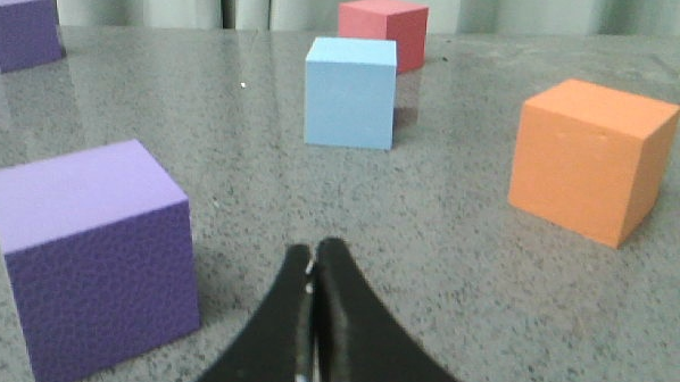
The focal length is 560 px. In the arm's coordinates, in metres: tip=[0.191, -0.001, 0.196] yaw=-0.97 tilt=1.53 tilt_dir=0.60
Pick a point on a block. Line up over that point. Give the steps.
Block: at (593, 143)
Spot straight below the gripper: below the image
Gap right in the image: about 0.133 m
Gap up in the image: about 0.159 m
Image right, in the arm's axes = (cos(yaw), sin(yaw)) = (cos(-0.97), sin(-0.97)) = (0.565, -0.825)
Image up, in the arm's axes = (-sin(yaw), cos(yaw)) = (0.825, 0.565)
Move = gap right * image right + gap up * image up = 0.133 * (0.565, -0.825) + 0.159 * (0.825, 0.565) = (0.206, -0.020) m
New position = tip + move = (0.191, -0.001) + (0.206, -0.020) = (0.397, -0.021) m
Distance to move = sqrt(0.206^2 + (-0.020)^2) = 0.207 m
Lined up before moving (within 0.02 m)? 0.207 >= 0.02, so no
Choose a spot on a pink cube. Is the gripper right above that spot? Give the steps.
Pink cube: at (378, 18)
Spot straight below the gripper: below the image
Gap right in the image: about 0.053 m
Gap up in the image: about 0.415 m
Image right, in the arm's axes = (cos(yaw), sin(yaw)) = (cos(-0.97), sin(-0.97)) = (0.565, -0.825)
Image up, in the arm's axes = (-sin(yaw), cos(yaw)) = (0.825, 0.565)
Move = gap right * image right + gap up * image up = 0.053 * (0.565, -0.825) + 0.415 * (0.825, 0.565) = (0.372, 0.191) m
New position = tip + move = (0.191, -0.001) + (0.372, 0.191) = (0.563, 0.190) m
Distance to move = sqrt(0.372^2 + 0.191^2) = 0.418 m
Lined up (within 0.02 m)? 0.418 >= 0.02, so no
